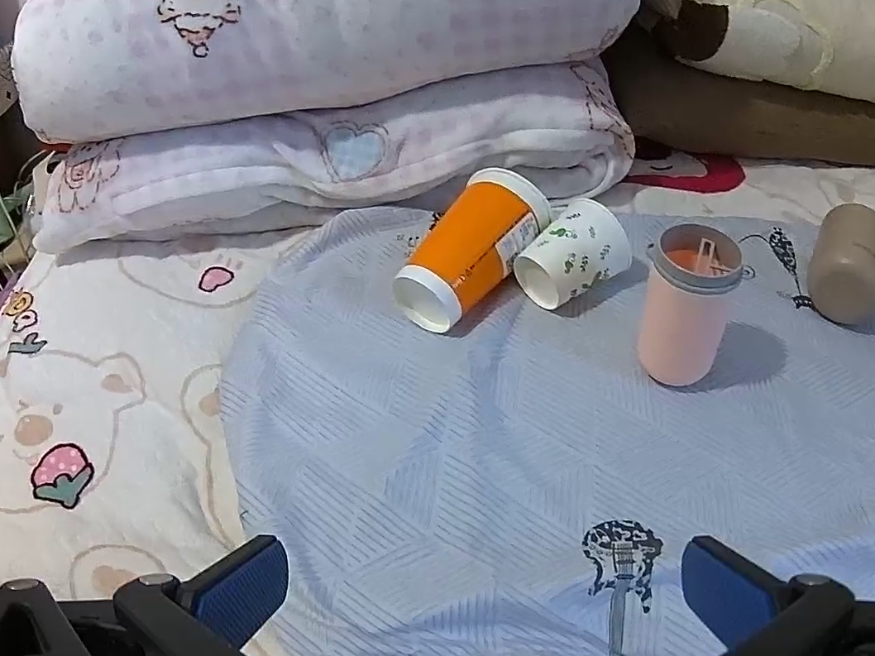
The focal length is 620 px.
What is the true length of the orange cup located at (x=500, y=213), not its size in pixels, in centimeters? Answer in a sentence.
End to end, the orange cup located at (x=500, y=213) spans about 15.2 cm.
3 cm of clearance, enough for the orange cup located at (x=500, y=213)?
No.
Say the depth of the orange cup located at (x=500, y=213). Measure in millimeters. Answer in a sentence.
In this image, the depth of the orange cup located at (x=500, y=213) is roughly 486 mm.
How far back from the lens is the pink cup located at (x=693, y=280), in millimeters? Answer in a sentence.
From the viewpoint of this photo, the pink cup located at (x=693, y=280) is 365 mm away.
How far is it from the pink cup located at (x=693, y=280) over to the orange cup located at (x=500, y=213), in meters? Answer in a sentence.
Measured point to point, the pink cup located at (x=693, y=280) and the orange cup located at (x=500, y=213) are 0.184 m apart.
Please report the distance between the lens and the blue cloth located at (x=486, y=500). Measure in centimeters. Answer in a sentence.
The distance from the camera to the blue cloth located at (x=486, y=500) is 39.7 cm.
